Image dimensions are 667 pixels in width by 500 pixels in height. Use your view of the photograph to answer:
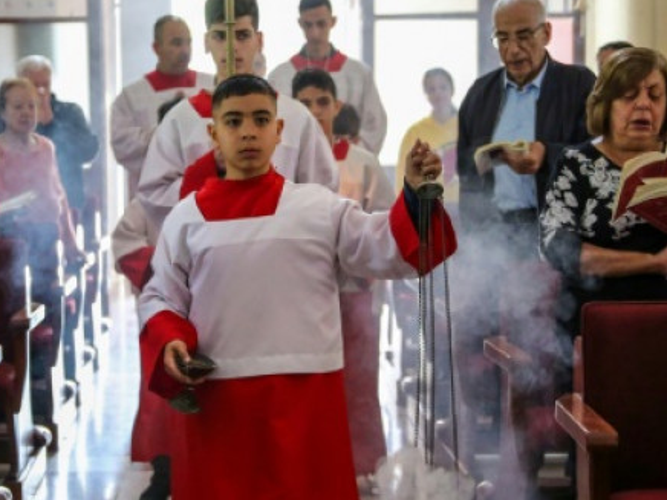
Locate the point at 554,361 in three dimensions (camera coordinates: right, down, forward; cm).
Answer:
(69, 35, 461)

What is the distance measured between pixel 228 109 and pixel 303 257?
38cm

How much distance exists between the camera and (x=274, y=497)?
336 centimetres

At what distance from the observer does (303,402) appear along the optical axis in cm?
338

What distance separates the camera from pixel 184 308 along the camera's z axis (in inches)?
137

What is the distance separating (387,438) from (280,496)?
3.03m

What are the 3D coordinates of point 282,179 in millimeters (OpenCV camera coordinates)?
(-123, -169, 3511)

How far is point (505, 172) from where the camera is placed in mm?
5063

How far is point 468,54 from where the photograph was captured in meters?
11.4

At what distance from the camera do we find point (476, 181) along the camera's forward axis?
5239mm

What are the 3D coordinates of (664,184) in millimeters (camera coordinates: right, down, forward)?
(639, -127, 2860)

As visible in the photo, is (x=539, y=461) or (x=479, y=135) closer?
(x=539, y=461)

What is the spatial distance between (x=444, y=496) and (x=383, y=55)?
8.72 m

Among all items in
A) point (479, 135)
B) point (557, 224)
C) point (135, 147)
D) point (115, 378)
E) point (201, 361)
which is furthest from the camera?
point (115, 378)

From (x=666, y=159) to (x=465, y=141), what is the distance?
7.78ft

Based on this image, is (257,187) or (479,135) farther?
(479,135)

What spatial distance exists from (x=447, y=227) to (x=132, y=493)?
2.91m

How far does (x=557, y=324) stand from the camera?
4568 mm

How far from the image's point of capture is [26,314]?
561 centimetres

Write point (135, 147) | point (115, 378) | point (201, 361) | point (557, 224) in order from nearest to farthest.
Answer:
1. point (201, 361)
2. point (557, 224)
3. point (135, 147)
4. point (115, 378)

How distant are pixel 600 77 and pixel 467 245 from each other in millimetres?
1324

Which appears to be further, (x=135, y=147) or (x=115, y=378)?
(x=115, y=378)

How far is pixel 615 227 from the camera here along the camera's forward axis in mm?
4070
